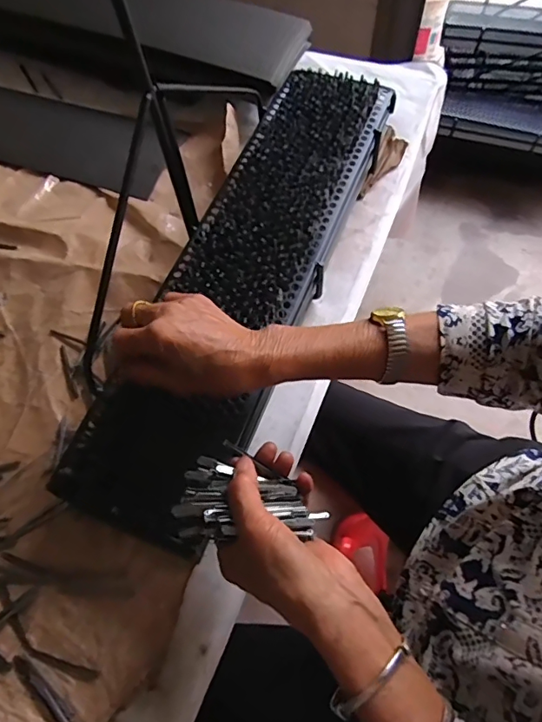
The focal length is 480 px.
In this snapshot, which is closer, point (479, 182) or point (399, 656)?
point (399, 656)

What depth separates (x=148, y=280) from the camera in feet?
1.910

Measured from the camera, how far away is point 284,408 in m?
0.508

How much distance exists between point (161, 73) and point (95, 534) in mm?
621

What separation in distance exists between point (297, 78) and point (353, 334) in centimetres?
43.9

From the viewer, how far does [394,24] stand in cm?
140.9

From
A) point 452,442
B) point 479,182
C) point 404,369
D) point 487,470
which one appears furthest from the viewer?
point 479,182

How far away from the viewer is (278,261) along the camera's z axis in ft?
1.636

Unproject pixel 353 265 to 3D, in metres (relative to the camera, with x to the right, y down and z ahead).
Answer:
(0.101, -0.117, 0.595)

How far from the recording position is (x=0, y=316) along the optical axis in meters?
0.577

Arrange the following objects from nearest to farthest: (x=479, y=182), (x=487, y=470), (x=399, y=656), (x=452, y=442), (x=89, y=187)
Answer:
(x=399, y=656) < (x=487, y=470) < (x=452, y=442) < (x=89, y=187) < (x=479, y=182)

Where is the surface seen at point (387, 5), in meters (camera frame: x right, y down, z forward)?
(0.330, -1.004, 1.366)

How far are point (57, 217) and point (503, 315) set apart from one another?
0.551 m

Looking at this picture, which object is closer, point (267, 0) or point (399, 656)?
point (399, 656)

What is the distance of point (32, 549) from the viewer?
1.496ft

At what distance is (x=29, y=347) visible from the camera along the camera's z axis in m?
0.553

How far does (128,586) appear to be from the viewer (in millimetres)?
438

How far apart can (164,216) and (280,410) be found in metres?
0.307

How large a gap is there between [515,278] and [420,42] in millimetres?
1037

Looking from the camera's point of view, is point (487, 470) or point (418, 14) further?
point (418, 14)

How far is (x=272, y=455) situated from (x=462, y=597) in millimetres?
176

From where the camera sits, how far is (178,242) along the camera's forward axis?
2.001 ft

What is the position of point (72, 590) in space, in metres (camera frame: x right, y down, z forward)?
(-0.180, 0.208, 0.439)
